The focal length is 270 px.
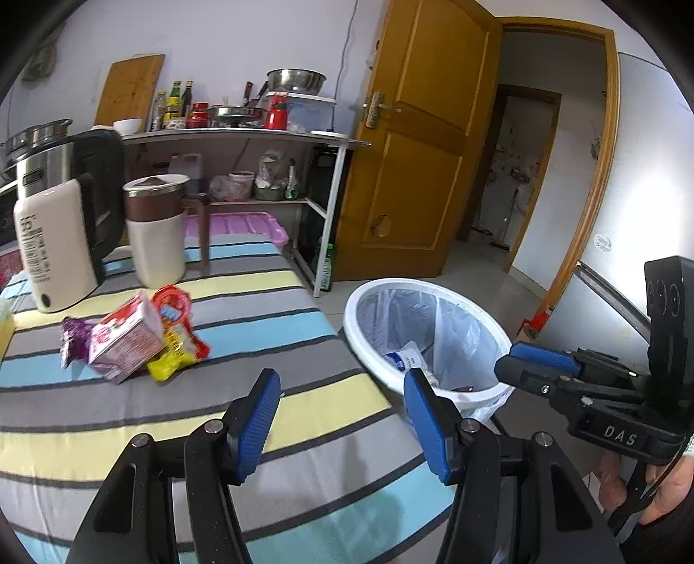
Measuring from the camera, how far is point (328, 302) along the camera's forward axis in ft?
4.12

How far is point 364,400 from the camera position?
0.739 ft

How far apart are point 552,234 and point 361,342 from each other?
2.47m

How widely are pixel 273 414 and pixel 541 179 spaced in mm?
2696

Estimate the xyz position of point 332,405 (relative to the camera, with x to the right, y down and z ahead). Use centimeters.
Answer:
(-1.0, 8.7, 21.4)

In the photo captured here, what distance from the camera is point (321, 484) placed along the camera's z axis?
0.15 meters

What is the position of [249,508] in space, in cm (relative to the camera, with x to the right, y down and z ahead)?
(-6.1, 13.2, 12.6)

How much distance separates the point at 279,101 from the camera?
0.73 m

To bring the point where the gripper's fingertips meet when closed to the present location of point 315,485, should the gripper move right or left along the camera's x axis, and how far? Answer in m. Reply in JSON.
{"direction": "left", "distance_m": 0.020}

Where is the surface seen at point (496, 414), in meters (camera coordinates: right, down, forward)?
(0.569, 0.414, 0.818)

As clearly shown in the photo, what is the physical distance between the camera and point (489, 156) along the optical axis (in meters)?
2.34

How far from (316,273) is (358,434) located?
1.06 metres

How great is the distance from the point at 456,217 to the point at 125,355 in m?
1.71

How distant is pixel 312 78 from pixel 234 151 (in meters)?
0.52

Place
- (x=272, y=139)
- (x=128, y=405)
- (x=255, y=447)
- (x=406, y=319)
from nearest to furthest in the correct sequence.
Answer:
(x=255, y=447) → (x=128, y=405) → (x=406, y=319) → (x=272, y=139)

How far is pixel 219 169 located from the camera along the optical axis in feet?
3.57

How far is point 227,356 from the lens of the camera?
9.14 inches

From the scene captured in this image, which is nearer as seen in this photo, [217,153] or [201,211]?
[201,211]

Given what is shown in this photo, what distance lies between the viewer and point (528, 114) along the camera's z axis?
194.8 cm

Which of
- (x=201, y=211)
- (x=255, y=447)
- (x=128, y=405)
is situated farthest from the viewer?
(x=201, y=211)

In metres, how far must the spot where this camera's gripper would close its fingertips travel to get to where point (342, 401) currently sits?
0.10

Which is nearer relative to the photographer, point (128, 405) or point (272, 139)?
point (128, 405)

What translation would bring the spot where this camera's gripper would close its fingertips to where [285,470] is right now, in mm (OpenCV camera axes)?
(-41, 82, 26)

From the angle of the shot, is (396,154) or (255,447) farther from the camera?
(396,154)

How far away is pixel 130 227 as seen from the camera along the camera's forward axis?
23.3 cm

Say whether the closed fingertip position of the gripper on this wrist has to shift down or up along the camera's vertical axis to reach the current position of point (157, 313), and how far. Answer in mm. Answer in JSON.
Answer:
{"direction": "up", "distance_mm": 26}

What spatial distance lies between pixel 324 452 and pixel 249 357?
0.11m
